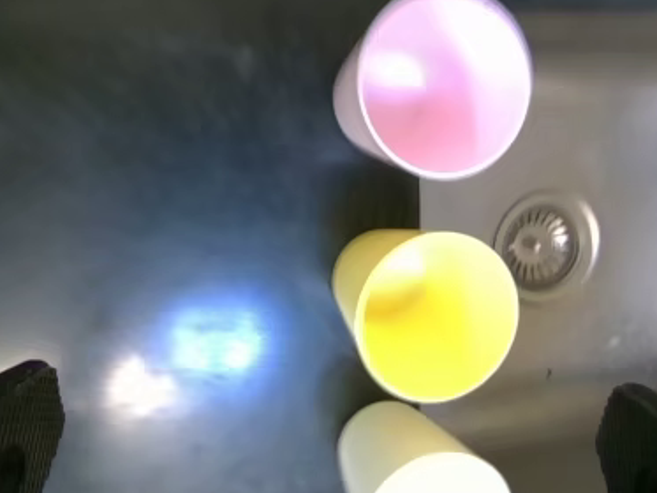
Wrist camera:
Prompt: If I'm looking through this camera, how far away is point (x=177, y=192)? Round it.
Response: 0.29 m, roughly.

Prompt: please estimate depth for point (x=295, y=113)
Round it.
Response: 0.30 m, roughly.

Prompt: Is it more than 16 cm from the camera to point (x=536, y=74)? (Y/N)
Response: Y

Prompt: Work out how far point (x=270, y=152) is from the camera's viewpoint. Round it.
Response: It's roughly 0.30 m from the lens.

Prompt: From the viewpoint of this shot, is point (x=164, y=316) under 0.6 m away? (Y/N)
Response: Y

